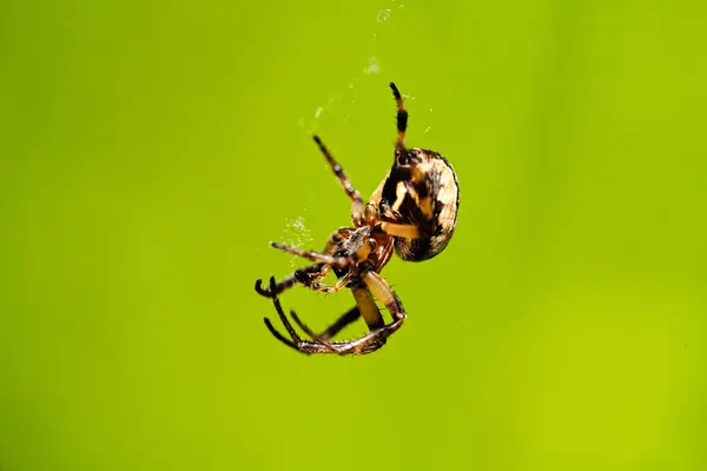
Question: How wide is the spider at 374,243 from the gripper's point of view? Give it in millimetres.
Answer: 10 mm

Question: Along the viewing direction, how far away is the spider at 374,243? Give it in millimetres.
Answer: 61 mm

